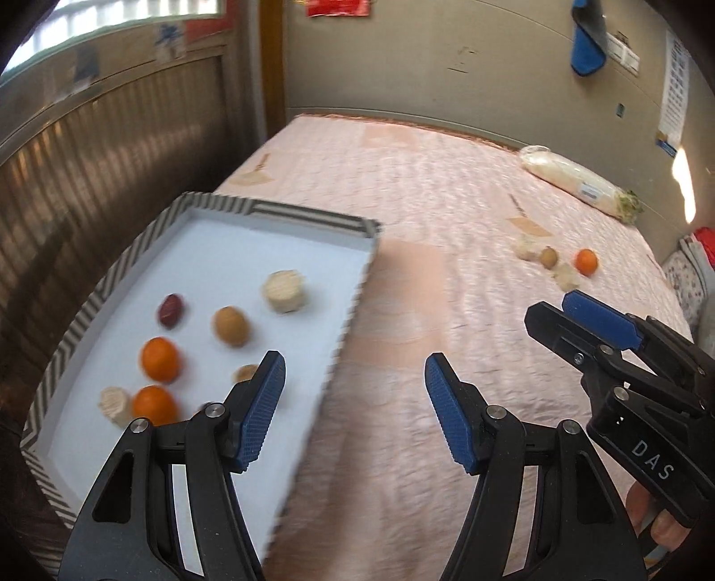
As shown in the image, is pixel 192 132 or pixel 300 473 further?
pixel 192 132

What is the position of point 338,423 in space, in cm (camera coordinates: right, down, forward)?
(-1.0, 8.2, 15.7)

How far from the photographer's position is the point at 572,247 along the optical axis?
0.294 metres

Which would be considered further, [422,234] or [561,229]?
[561,229]

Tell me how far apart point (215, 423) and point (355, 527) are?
11.6 cm

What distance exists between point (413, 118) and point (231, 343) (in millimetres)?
733

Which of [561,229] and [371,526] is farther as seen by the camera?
[561,229]

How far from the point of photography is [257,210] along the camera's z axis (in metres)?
0.248

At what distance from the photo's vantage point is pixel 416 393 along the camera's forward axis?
0.172m

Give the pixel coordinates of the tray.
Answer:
[358,286]

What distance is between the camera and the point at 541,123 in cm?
54.5

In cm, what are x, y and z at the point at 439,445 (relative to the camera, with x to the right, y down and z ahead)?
(5.5, 9.7, 14.9)

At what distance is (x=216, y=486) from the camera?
0.045 meters

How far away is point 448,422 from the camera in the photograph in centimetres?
8.4

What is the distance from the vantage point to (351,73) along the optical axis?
1.853ft

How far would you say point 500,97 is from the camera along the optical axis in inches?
20.94

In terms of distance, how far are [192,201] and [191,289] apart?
0.373 feet

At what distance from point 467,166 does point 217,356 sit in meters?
0.454
